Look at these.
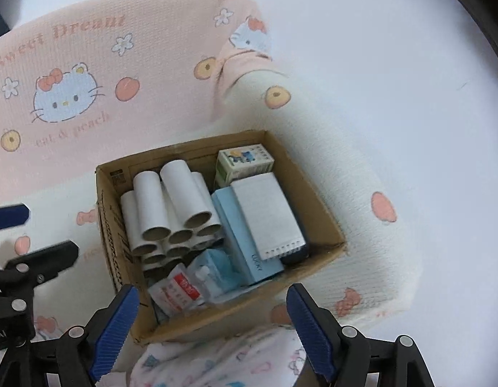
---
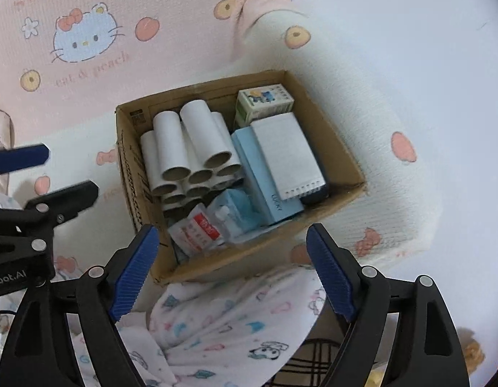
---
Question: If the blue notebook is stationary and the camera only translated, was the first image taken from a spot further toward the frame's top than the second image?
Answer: yes

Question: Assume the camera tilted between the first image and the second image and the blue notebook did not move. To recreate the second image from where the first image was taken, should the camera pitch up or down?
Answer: down

